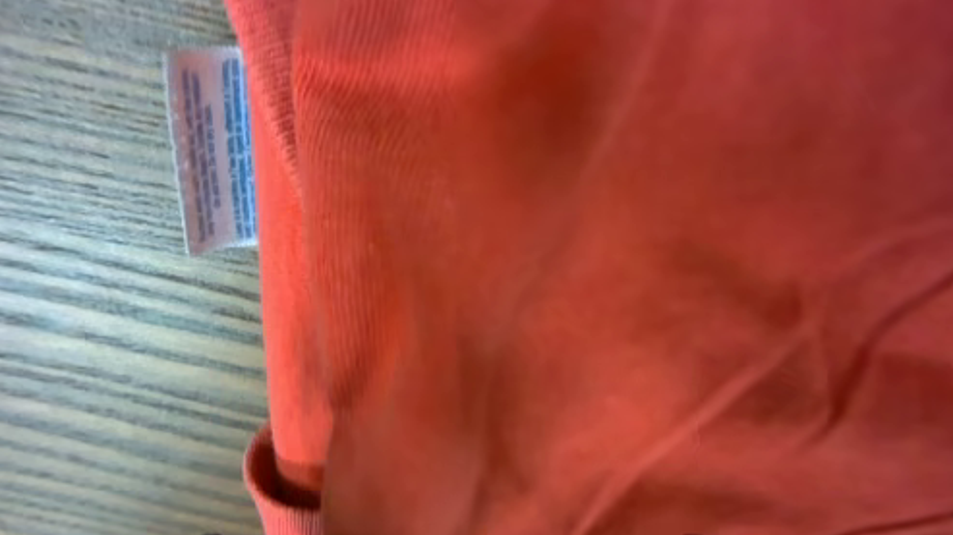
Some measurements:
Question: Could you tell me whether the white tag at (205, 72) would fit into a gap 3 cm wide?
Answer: yes

